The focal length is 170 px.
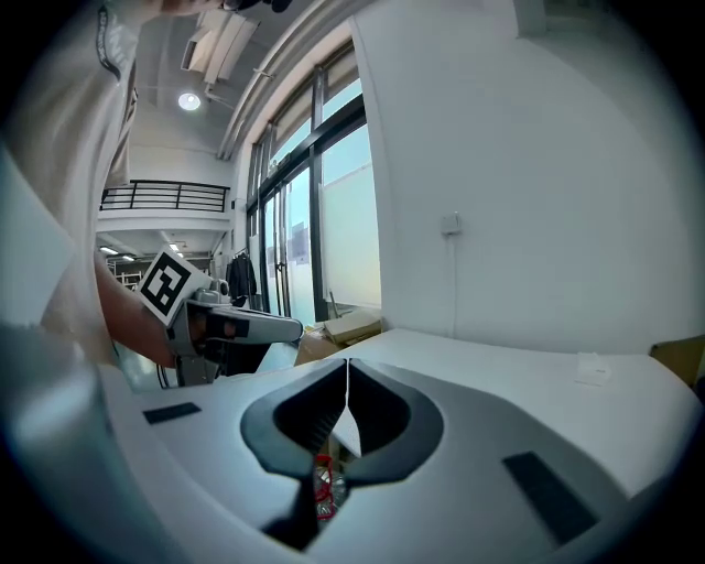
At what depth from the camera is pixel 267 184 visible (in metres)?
2.38

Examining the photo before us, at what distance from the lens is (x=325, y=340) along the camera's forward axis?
826mm

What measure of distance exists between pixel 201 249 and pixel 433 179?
5.56 m

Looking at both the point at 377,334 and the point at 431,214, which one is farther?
the point at 377,334

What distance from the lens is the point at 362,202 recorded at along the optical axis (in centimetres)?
133.3

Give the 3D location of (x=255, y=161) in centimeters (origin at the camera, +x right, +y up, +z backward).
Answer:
(-235.2, 286.7, -318.4)

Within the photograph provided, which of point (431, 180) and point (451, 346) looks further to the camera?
point (431, 180)

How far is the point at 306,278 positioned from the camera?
190.1 centimetres

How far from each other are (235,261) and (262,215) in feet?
3.13

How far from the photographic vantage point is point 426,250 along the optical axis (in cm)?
72.9

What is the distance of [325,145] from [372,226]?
1199 millimetres

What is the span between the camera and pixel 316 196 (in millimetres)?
1670

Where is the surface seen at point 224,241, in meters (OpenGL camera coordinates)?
(-3.576, 1.067, -3.920)

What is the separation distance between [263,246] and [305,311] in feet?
5.10

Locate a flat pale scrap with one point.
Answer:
(592, 369)

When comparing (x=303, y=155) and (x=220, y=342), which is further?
(x=303, y=155)

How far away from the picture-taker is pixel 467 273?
2.035 feet

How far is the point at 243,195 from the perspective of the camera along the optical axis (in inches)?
126.83
